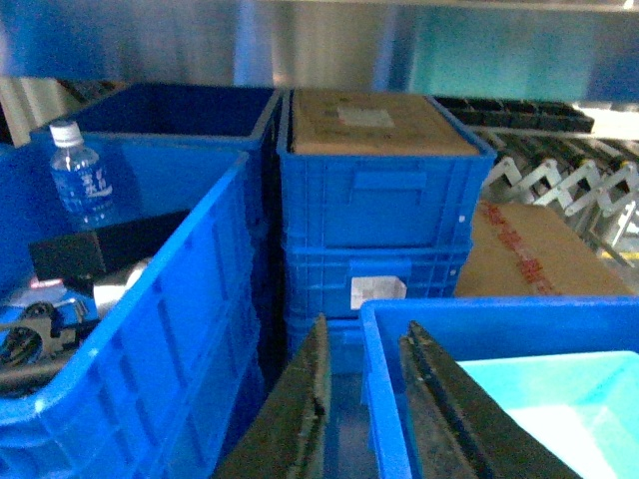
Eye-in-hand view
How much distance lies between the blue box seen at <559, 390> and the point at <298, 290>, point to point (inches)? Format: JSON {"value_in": 16}
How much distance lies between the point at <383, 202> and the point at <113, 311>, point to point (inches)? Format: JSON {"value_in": 16}
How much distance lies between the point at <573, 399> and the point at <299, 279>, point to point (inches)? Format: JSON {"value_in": 17}
